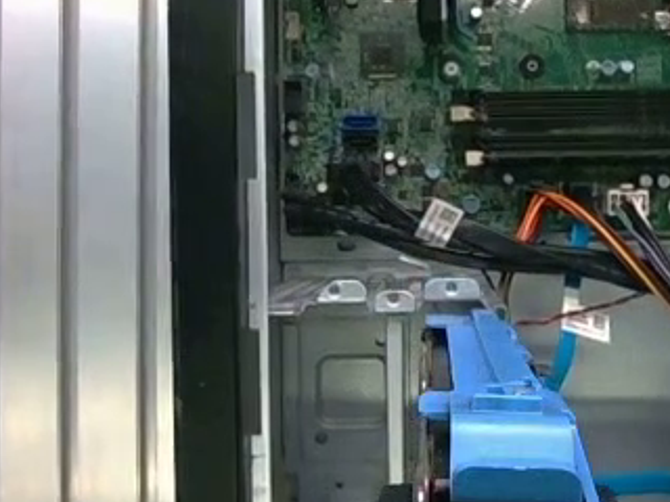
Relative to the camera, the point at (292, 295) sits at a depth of 29.9 cm.
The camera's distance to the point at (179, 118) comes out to 24.6 cm.
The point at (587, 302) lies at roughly 34.7 cm from the camera.
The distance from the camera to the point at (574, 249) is 34.3 cm.
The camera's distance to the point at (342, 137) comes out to 39.4 cm.
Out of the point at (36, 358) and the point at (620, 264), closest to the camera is the point at (620, 264).
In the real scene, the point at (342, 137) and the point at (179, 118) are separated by 15.6 cm, point to point.
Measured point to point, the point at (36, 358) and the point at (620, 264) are 29.1 cm apart.
